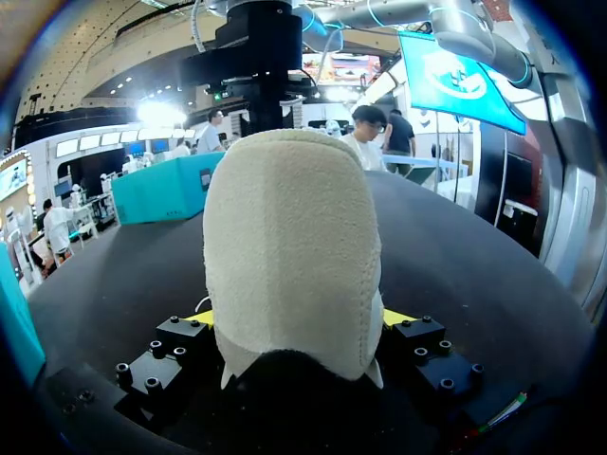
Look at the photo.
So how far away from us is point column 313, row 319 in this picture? I'd estimate 0.054 m.
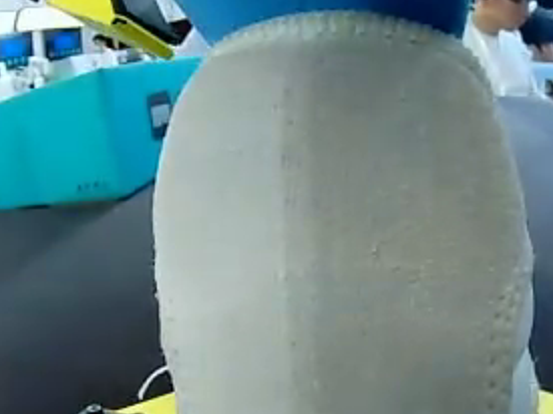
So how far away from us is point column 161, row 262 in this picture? I'd estimate 0.067 m.
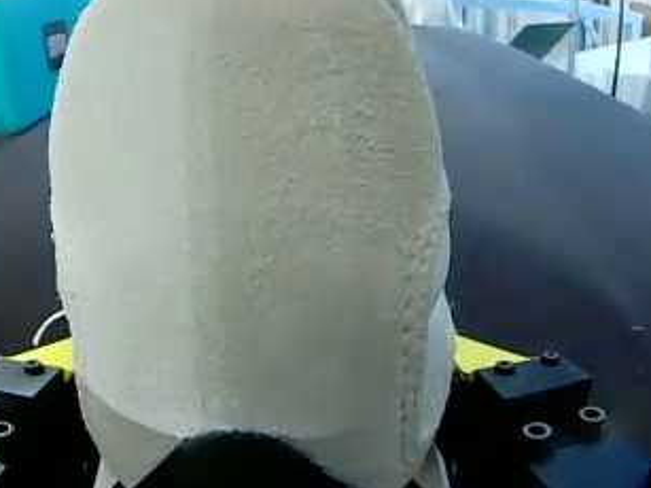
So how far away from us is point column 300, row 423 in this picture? I'd estimate 0.057 m.
